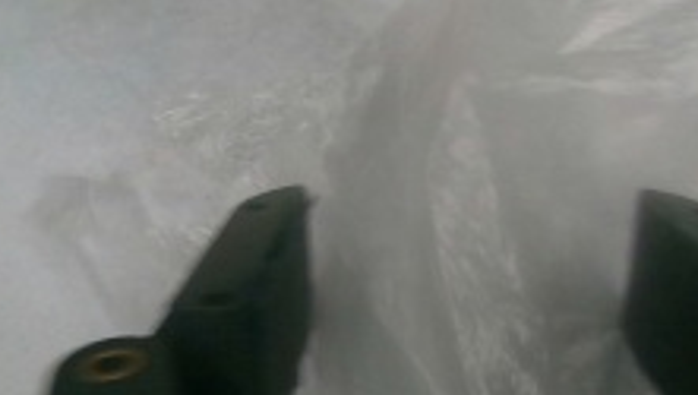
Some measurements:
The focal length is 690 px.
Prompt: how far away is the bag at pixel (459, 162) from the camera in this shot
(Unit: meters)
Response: 0.116 meters

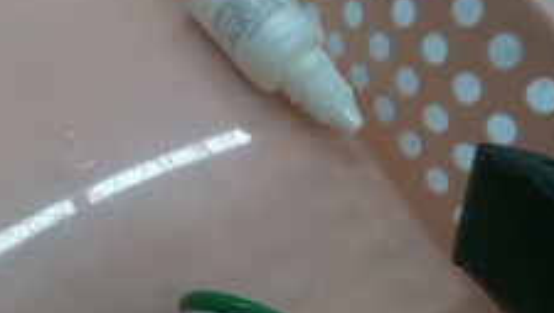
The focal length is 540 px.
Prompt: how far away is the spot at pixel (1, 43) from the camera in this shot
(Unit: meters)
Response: 0.191 meters

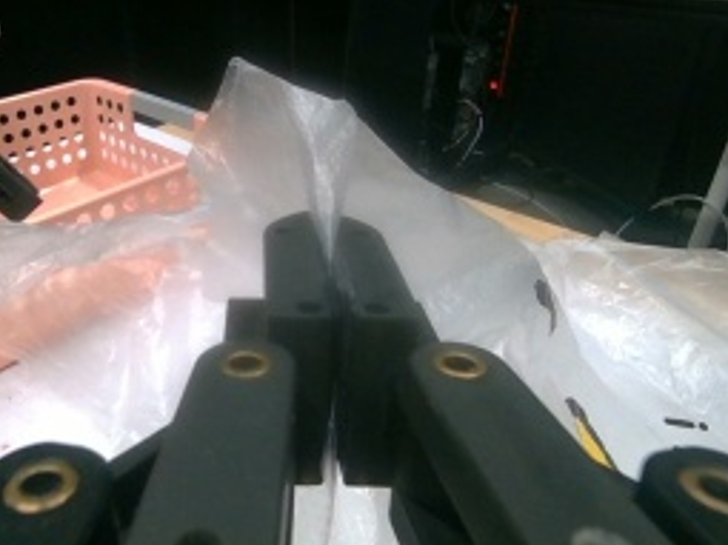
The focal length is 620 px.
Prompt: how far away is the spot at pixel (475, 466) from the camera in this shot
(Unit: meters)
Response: 0.059 meters

